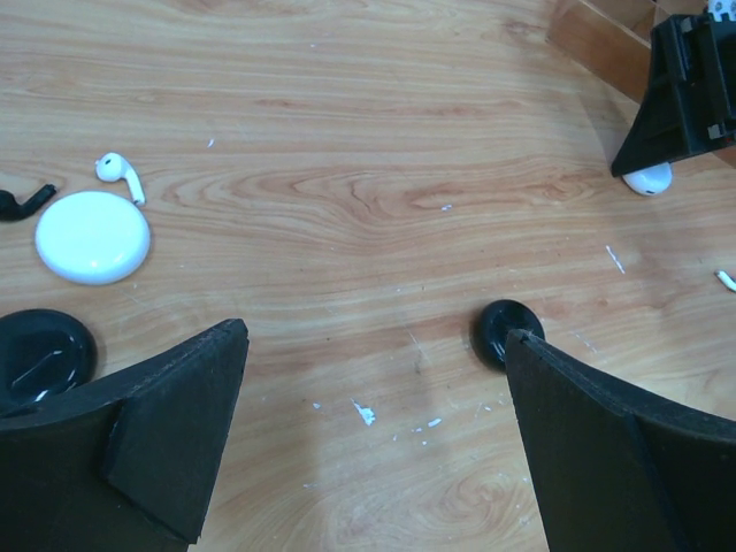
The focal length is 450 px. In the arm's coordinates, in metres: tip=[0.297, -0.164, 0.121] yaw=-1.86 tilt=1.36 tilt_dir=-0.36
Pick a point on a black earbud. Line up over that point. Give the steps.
Black earbud: at (12, 212)
Spot straight below the gripper: (307, 401)
Offset right in the picture ≈ -0.159 m
Offset up in the picture ≈ 0.075 m
Picture right, in the arm's axes = (cos(yaw), sin(yaw)) = (cos(-1.86), sin(-1.86)) = (-0.285, -0.958)
Picture up, in the arm's axes = (-sin(yaw), cos(yaw)) = (0.958, -0.285)
Move = offset right × picture right + offset up × picture up = -0.159 × (-0.285, -0.958) + 0.075 × (0.958, -0.285) = (0.117, 0.131) m
Goal = tip + move = (0.297, -0.164) + (0.117, 0.131) = (0.414, -0.033) m
Length of the move = √(0.117² + 0.131²) = 0.176 m
Lined up to begin with (within 0.02 m)? 0.176 ≥ 0.02, so no
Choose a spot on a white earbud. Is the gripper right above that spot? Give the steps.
White earbud: at (113, 167)
Spot straight below the gripper: (307, 401)
Offset right in the picture ≈ -0.122 m
Offset up in the picture ≈ 0.113 m
Picture right, in the arm's axes = (cos(yaw), sin(yaw)) = (cos(-1.86), sin(-1.86)) = (-0.285, -0.958)
Picture up, in the arm's axes = (-sin(yaw), cos(yaw)) = (0.958, -0.285)
Move = offset right × picture right + offset up × picture up = -0.122 × (-0.285, -0.958) + 0.113 × (0.958, -0.285) = (0.143, 0.085) m
Goal = tip + move = (0.297, -0.164) + (0.143, 0.085) = (0.440, -0.079) m
Length of the move = √(0.143² + 0.085²) = 0.166 m
Lined up (within 0.02 m)? 0.166 ≥ 0.02, so no
